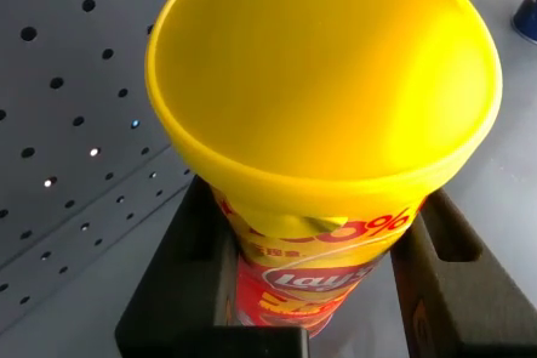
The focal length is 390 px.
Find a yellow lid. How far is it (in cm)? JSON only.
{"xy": [324, 70], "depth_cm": 6.5}
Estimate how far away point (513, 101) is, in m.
0.350
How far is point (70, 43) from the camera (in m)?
0.177
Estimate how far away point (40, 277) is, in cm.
23.4
